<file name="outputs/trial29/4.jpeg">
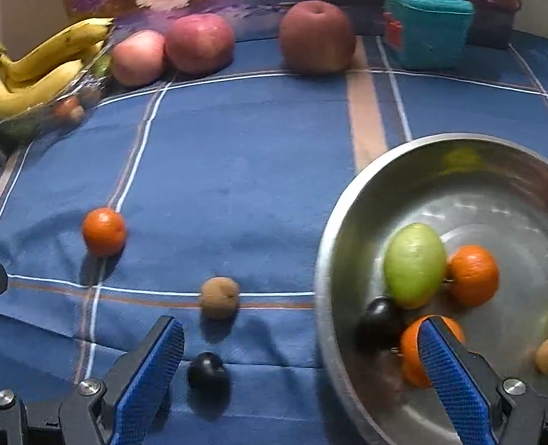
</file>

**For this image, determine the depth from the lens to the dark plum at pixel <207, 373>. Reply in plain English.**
Estimated at 0.165 meters.

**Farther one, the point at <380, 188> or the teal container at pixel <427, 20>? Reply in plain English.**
That would be the teal container at pixel <427, 20>.

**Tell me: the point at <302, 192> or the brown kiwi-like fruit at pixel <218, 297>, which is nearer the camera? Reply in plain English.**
The brown kiwi-like fruit at pixel <218, 297> is closest.

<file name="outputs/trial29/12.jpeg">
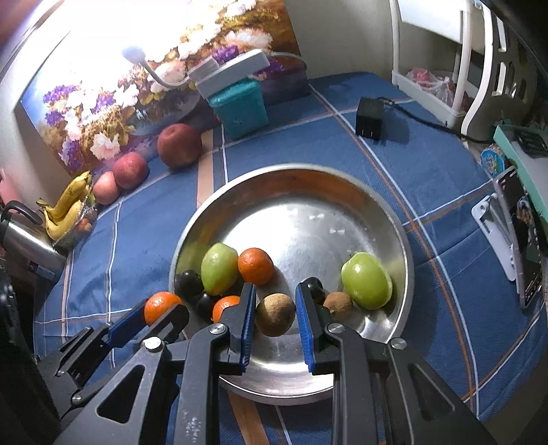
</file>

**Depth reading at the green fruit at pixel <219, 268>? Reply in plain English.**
0.190 meters or so.

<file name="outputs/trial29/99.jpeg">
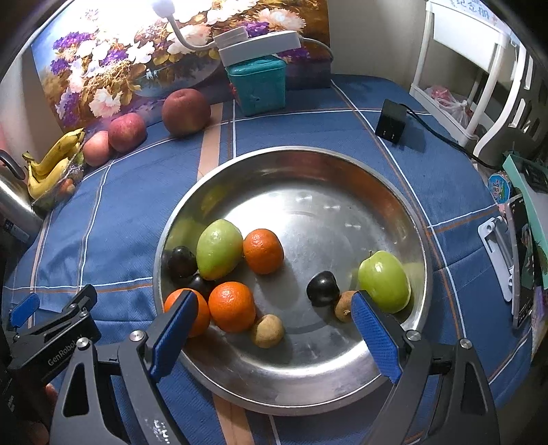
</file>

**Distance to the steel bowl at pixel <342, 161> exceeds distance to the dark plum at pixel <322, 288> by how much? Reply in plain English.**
My estimate is 0.040 meters.

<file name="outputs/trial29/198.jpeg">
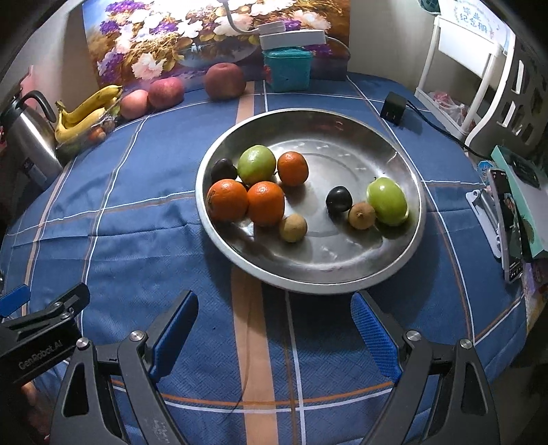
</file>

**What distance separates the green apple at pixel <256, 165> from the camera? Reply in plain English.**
Roughly 0.194 meters.

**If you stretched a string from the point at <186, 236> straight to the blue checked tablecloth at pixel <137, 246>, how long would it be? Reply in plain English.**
0.063 meters

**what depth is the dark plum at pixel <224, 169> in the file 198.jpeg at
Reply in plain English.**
That's 0.197 meters.

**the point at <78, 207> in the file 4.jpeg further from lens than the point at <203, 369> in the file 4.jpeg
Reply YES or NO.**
YES

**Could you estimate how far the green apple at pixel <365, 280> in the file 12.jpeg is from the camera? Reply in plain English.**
That's 0.151 meters.

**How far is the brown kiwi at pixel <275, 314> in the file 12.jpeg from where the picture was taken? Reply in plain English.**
It's roughly 0.109 meters from the lens.

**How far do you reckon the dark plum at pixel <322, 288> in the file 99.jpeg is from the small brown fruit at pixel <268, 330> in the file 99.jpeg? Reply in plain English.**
approx 0.051 meters

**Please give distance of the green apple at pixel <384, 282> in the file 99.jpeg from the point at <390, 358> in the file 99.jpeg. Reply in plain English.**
0.081 meters

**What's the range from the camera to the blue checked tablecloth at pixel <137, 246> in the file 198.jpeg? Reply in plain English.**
About 0.194 meters from the camera.

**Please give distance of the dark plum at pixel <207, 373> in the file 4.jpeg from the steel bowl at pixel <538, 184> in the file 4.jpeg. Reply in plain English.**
Around 0.267 meters, point to point.

